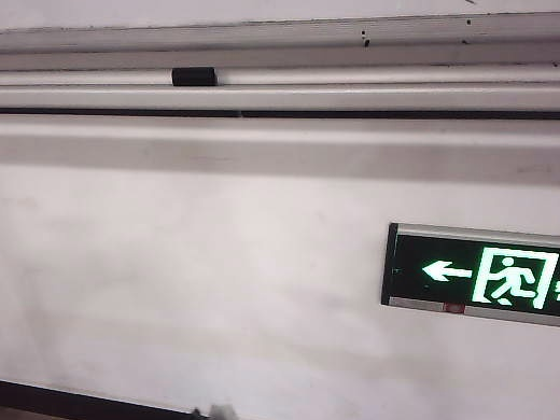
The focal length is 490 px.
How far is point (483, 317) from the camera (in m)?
0.846
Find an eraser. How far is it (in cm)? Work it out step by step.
Pixel: (195, 77)
Edges: (171, 77), (217, 77)
Span in the image = 217 - 171 = 46 px
True span ≈ 3.8 cm
Depth = focal length · true span / span in the image = 490 · 3.8 / 46 = 40.5 cm
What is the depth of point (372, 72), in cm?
36.2
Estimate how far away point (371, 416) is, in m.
1.064
